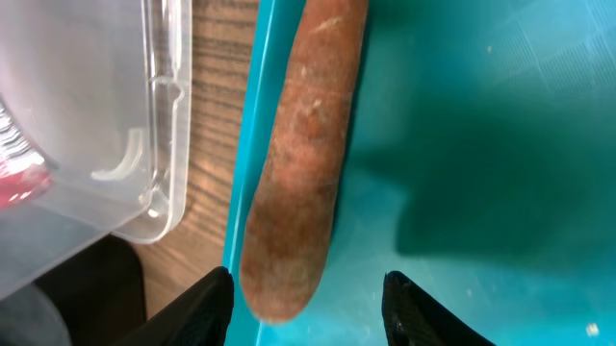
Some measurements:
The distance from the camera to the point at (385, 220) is 10.7 centimetres.
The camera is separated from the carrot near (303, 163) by 8.6 centimetres.
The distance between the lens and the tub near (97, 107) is 13.6 centimetres.
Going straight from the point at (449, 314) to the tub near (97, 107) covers 15.4 centimetres.
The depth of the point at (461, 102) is 8.8 centimetres.
